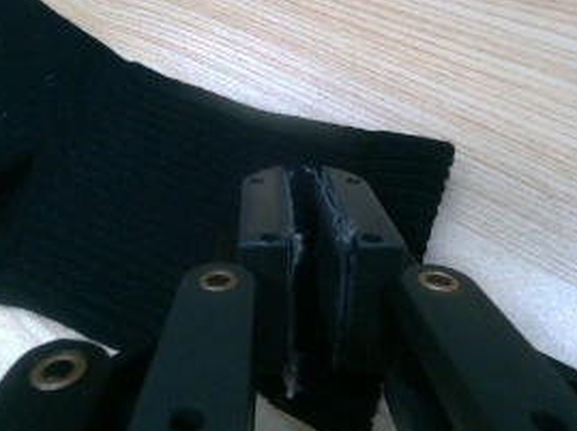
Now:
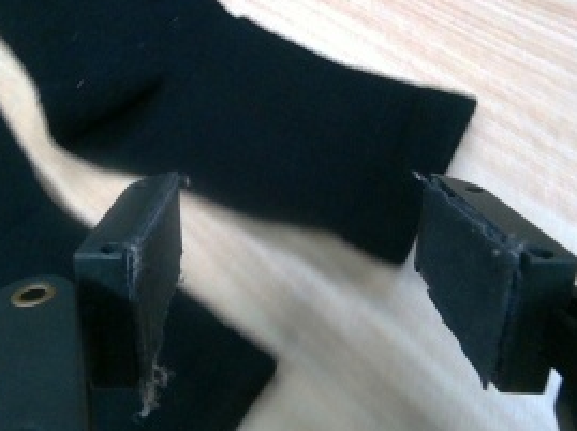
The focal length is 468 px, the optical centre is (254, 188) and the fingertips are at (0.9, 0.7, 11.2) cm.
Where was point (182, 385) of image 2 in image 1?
out of view
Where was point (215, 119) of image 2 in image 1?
[99, 208]
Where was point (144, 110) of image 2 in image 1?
[7, 205]
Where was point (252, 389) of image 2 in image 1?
out of view
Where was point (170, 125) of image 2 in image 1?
[39, 224]
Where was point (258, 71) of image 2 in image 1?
[156, 133]
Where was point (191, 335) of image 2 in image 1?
out of view
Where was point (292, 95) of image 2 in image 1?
[202, 161]
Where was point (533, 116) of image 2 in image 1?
[532, 151]
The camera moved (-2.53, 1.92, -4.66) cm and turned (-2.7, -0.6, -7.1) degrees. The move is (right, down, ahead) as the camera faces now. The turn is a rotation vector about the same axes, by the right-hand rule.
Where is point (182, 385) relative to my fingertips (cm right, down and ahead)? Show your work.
In image 1: out of view, so can't triangulate
Depth by eye ~ 11.7 cm
Right of the camera = (x - centre x) * depth / focal length = (182 - 254) * 11.7 / 468 = -1.8 cm
Down from the camera = (y - centre y) * depth / focal length = (385 - 188) * 11.7 / 468 = 4.9 cm
From the fingertips = (right, down, depth) - fingertips = (-1.8, 4.9, 11.7) - (0.9, 0.7, 11.2) = (-2.7, 4.2, 0.5) cm
Would the fingertips close on that exact spot? no
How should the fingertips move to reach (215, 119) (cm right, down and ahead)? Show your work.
In image 1: (99, 208)
Lens distortion: small
Without the rotation = (99, 208) rotated by (2.7, 0.6, 7.1) degrees = (104, 167)
Parallax in x = 104 - 215 = -111 px
Pixels from centre = 104 - 254 = -150 px
Depth = (focal length * move right - pixels from centre * move ahead) / parallax = (468 * (-2.53) - (-150) * (-4.66)) / (-111) = (-1184.04 - 699) / (-111) = -1883.04 / (-111) = 17.0 cm
Right of the camera = (x - centre x) * depth / focal length = (215 - 254) * 17.0 / 468 = -1.4 cm
Down from the camera = (y - centre y) * depth / focal length = (119 - 188) * 17.0 / 468 = -2.5 cm
From the fingertips = (right, down, depth) - fingertips = (-1.4, -2.5, 17.0) - (0.9, 0.7, 11.2) = (-2.3, -3.2, 5.8) cm
Would the fingertips close on that exact spot? no
